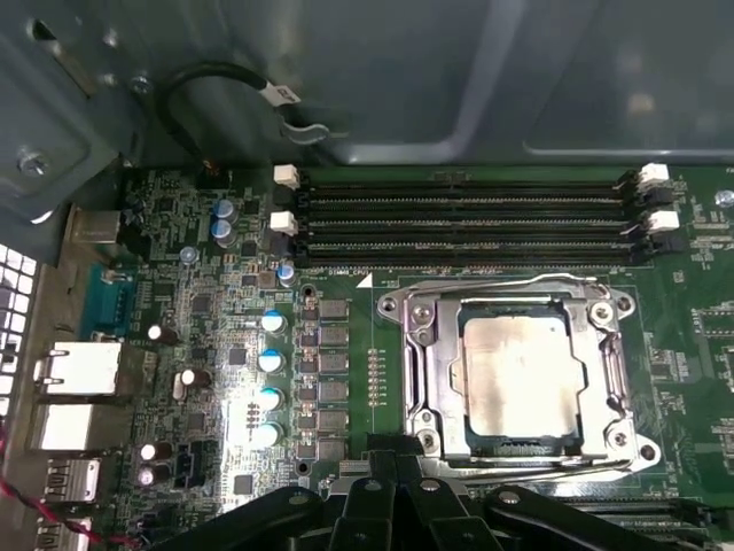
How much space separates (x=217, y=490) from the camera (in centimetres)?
16.5

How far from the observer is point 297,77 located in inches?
6.11

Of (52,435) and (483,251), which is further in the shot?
(483,251)

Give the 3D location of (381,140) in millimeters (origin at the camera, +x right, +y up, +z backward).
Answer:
(7, 60, -191)

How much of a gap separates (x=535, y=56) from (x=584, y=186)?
70 mm

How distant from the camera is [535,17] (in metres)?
0.129

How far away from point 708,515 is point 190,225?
21.9 cm

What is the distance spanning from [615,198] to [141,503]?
222mm

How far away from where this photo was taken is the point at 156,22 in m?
0.130

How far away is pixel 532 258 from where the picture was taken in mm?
187

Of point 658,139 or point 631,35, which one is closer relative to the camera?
point 631,35

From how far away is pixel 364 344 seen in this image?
17.9 cm

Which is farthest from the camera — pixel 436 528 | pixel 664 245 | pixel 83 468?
pixel 664 245

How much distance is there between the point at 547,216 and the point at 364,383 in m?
0.103

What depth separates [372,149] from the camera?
19.7 cm

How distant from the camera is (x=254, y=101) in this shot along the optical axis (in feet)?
0.535

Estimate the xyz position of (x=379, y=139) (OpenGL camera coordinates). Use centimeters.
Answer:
(0.6, 6.0, -19.1)

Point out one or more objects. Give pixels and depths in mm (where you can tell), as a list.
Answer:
- green motherboard (219,346): 180 mm
- black cable (225,70)
- cpu (516,374): 169 mm
